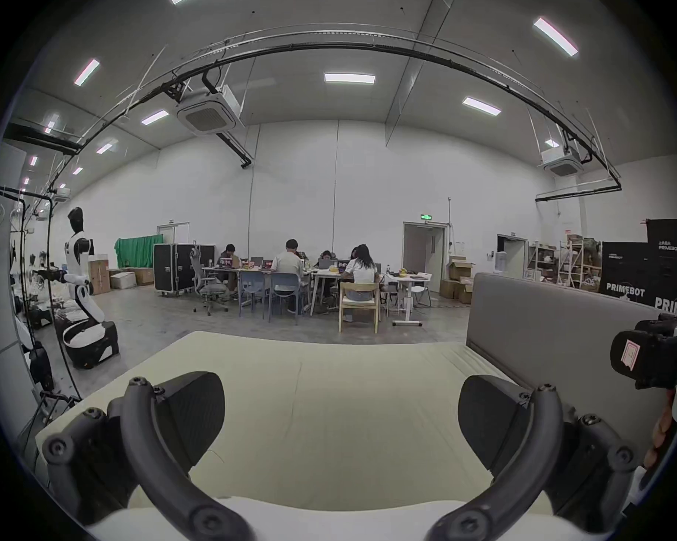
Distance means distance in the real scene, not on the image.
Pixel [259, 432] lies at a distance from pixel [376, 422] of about forty-one centimetres.
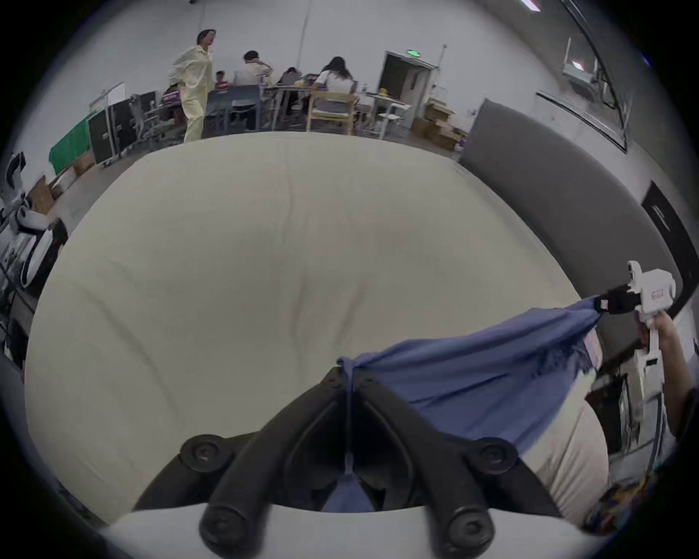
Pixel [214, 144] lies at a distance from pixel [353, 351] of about one hundred seven centimetres.
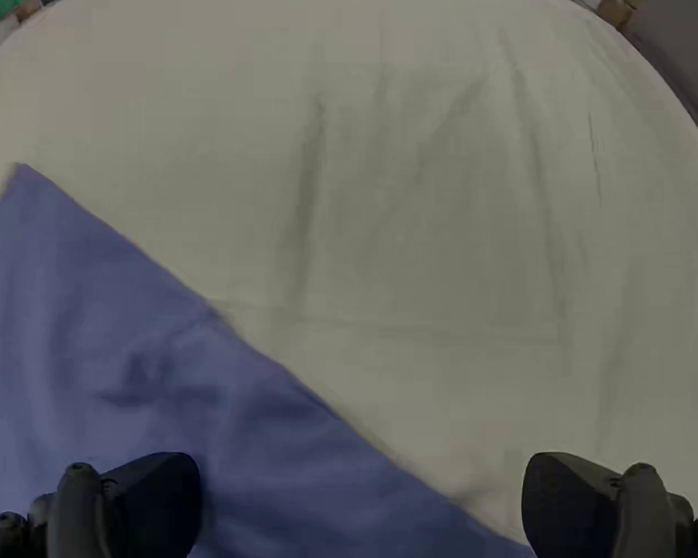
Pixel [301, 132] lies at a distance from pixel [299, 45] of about nine centimetres.
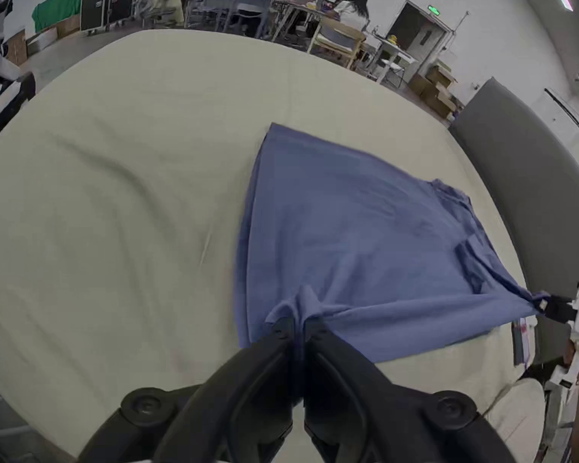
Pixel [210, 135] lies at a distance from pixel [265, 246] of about twenty-five centimetres.
